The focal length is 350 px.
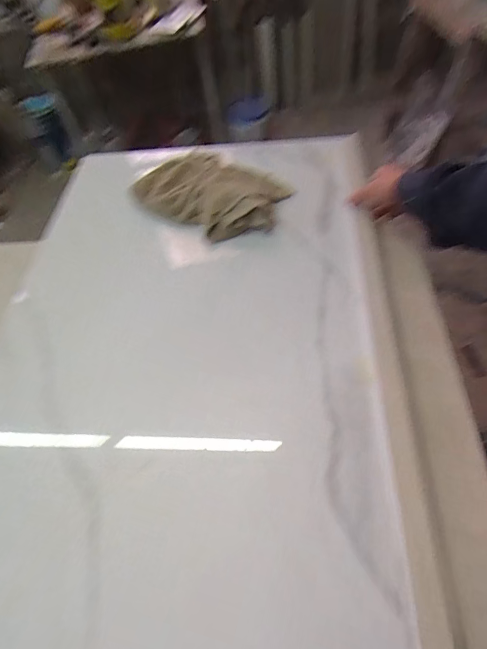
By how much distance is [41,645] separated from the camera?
1.212 feet

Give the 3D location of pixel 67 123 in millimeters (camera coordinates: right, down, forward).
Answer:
(-1021, -1174, 2042)

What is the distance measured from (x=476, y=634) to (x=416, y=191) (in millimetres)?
522

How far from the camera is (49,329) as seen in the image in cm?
59.6

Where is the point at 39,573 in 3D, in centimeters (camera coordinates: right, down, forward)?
(-23.7, 29.0, 40.5)

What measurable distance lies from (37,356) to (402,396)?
1.846ft

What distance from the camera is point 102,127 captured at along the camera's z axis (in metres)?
2.089

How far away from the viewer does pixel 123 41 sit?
153.5cm

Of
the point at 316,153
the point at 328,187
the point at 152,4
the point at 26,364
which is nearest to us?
the point at 26,364

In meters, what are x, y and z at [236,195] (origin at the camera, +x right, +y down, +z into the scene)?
(-0.011, -0.236, 0.634)

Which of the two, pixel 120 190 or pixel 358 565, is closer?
pixel 358 565

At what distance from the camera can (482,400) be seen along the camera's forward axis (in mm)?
1381

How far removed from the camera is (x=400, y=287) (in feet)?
1.853

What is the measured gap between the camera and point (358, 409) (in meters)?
0.448

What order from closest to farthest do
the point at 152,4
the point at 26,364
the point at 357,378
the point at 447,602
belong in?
the point at 447,602 < the point at 357,378 < the point at 26,364 < the point at 152,4

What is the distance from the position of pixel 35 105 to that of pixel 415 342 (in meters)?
2.355

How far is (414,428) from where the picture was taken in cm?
43.0

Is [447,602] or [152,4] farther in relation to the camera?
[152,4]

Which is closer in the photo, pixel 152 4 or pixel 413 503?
pixel 413 503

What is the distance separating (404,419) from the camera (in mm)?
435

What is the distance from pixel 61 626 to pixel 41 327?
417 mm

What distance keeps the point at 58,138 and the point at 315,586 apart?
256.7 cm

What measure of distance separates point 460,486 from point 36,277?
0.726 m
